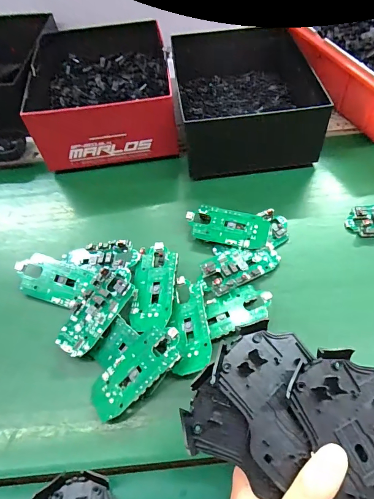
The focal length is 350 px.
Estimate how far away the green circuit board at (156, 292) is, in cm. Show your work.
Opposite edges: (158, 242), (147, 330)
Real span ≈ 9.5 cm
Span in pixels = √((158 - 147)² + (330 - 242)²) = 89 px
Depth = focal length · real span / span in pixels = 350 · 9.5 / 89 = 37.4 cm
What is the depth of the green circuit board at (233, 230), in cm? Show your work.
Opposite edges: (186, 218), (269, 234)
Real span ≈ 10.2 cm
Span in pixels = √((269 - 186)² + (234 - 218)²) = 85 px
Depth = focal length · real span / span in pixels = 350 · 10.2 / 85 = 42.0 cm
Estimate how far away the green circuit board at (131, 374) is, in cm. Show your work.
Opposite edges: (177, 330), (96, 411)
Real span ≈ 10.7 cm
Span in pixels = √((177 - 96)² + (411 - 330)²) = 115 px
Depth = focal length · real span / span in pixels = 350 · 10.7 / 115 = 32.6 cm
